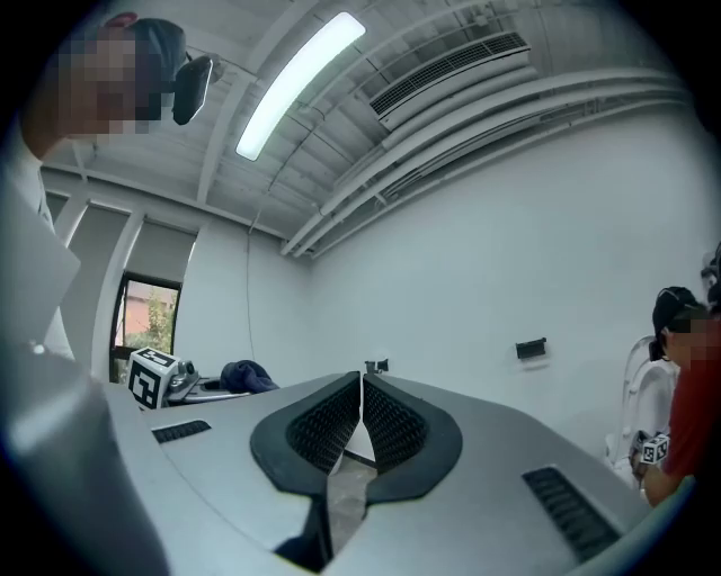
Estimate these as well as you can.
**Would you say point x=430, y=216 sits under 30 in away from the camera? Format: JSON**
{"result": false}

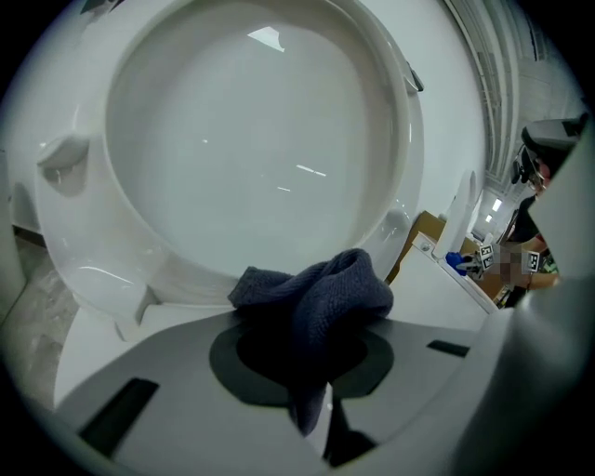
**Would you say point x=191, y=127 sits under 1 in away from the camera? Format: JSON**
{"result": false}

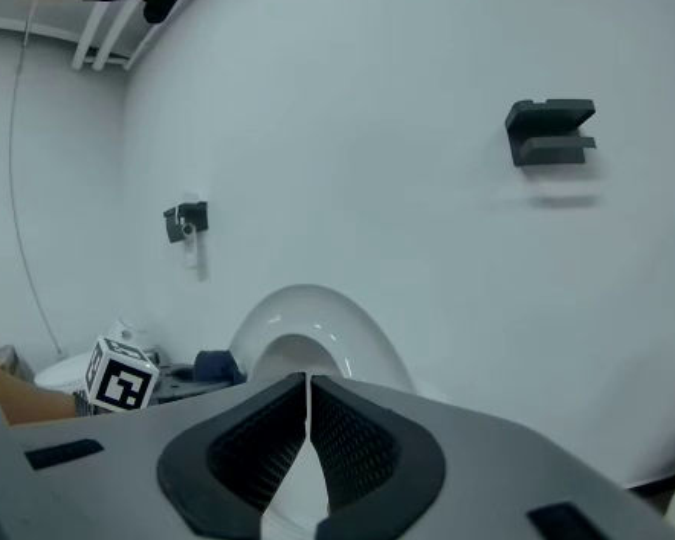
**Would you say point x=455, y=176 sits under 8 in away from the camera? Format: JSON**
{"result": false}

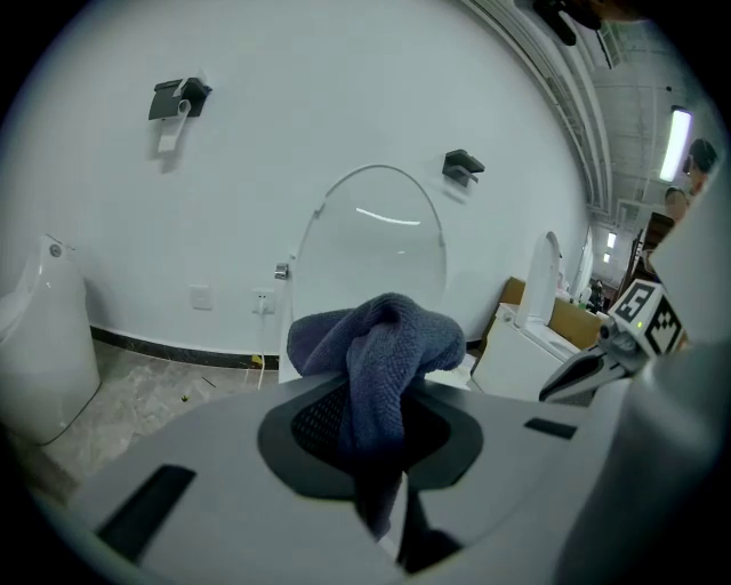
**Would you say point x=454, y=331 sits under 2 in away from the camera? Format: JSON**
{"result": false}

